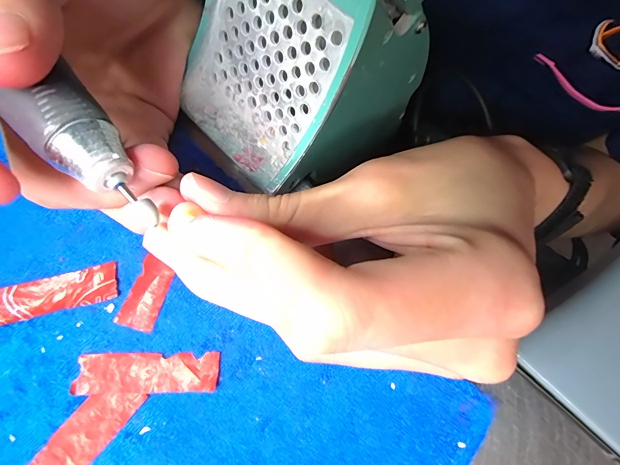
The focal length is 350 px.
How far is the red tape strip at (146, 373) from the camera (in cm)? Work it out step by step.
Endpoints: (79, 374), (219, 372)
Real size ~ 5.8 cm
Size in pixels = sqrt((219 - 79)**2 + (374 - 372)**2) = 140 px
Distance from the camera = focal length * real size / size in pixels = 350 * 5.8 / 140 = 14.5 cm
